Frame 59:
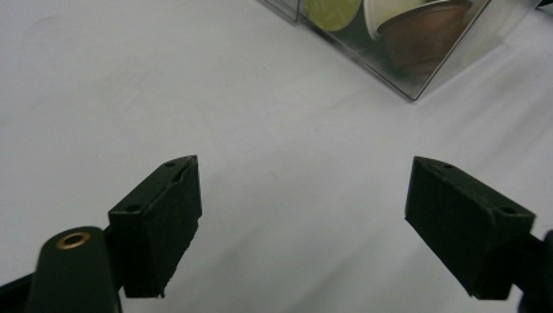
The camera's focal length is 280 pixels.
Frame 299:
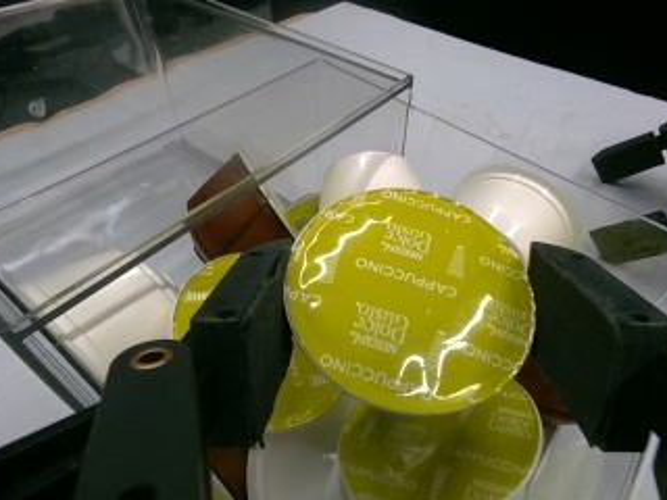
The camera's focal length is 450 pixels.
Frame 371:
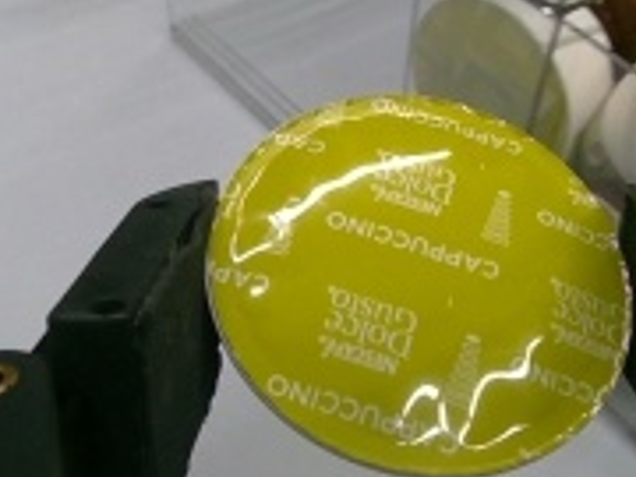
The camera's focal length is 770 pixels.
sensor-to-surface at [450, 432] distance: 0.09m
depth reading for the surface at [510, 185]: 0.10m
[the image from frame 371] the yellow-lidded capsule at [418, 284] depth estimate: 0.09m
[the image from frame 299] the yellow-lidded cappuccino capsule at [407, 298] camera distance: 0.09m
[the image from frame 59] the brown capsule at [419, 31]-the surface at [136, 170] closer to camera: the surface at [136, 170]
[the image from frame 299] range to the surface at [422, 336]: 0.08m
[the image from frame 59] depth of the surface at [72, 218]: 0.15m
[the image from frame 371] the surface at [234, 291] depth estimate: 0.09m
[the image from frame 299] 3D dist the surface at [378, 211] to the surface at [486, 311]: 0.03m
